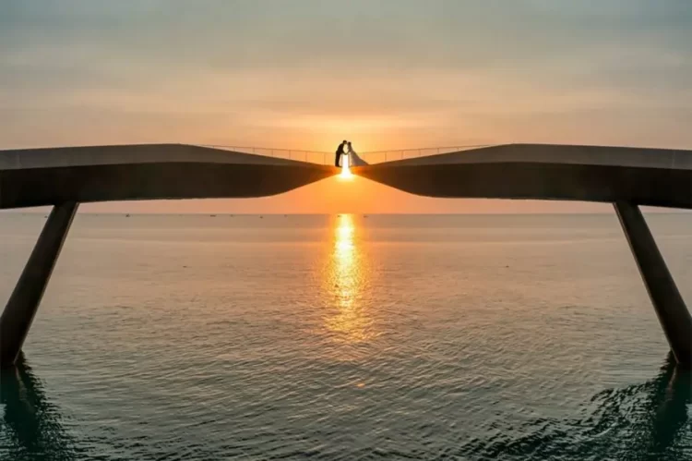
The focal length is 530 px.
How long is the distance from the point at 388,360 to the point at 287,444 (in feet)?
55.1

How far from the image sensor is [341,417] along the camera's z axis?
28.4 meters

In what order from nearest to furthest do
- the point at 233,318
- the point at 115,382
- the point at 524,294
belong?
the point at 115,382 < the point at 233,318 < the point at 524,294

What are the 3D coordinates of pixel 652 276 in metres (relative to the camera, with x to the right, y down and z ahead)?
(21.06, 3.17, 36.59)

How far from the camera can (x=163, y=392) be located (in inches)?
1271

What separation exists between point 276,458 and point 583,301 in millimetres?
57569

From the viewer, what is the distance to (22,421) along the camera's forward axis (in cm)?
2803

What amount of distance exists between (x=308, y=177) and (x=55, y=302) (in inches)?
1933

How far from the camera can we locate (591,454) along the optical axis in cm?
2375

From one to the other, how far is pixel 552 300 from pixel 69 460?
61.7 metres

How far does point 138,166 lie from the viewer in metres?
31.7

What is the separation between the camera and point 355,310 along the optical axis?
6556 cm

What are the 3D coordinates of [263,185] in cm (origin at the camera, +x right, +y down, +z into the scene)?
(-544, -298, 3512)

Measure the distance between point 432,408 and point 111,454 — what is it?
1631cm

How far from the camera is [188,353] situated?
42312mm

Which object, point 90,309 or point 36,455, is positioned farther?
point 90,309

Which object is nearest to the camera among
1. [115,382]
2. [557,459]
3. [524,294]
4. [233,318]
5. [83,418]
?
[557,459]

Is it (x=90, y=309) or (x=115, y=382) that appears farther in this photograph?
(x=90, y=309)

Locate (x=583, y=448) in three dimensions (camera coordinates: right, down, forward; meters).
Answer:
(10.88, 9.97, 24.41)

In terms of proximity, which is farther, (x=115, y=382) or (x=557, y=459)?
(x=115, y=382)

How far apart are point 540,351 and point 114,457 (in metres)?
32.3

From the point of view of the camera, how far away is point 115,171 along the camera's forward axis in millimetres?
32062

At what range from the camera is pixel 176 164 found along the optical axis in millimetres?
31625
